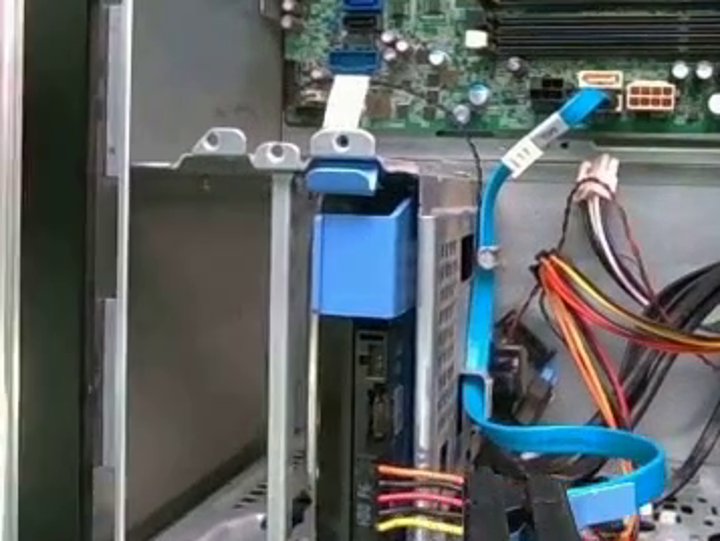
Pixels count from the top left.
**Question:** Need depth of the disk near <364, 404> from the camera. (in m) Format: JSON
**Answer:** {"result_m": 0.214}

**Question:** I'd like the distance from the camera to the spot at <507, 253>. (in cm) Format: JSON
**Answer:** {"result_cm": 34.3}

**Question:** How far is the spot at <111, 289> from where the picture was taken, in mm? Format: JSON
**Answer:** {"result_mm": 218}

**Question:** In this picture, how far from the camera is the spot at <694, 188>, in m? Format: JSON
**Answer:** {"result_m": 0.317}

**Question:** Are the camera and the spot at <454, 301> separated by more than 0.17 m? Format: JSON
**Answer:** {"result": true}

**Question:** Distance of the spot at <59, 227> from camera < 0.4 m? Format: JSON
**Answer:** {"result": true}

